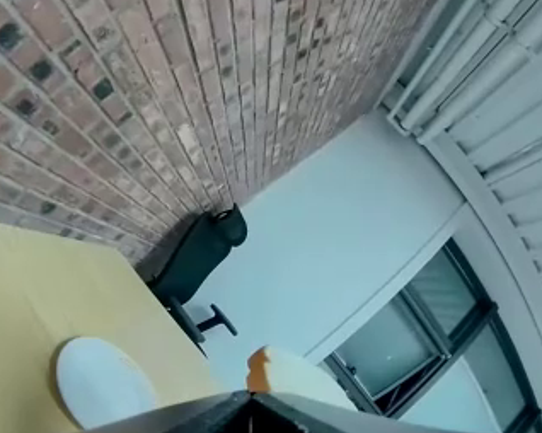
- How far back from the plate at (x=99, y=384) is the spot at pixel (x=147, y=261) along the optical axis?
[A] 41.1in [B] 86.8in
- A
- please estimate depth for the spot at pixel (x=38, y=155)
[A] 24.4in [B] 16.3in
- B
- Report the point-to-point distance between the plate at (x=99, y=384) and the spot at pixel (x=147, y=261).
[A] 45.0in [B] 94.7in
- A
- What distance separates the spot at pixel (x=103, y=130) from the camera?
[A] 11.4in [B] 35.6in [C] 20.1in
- C
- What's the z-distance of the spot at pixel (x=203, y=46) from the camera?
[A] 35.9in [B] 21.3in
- B
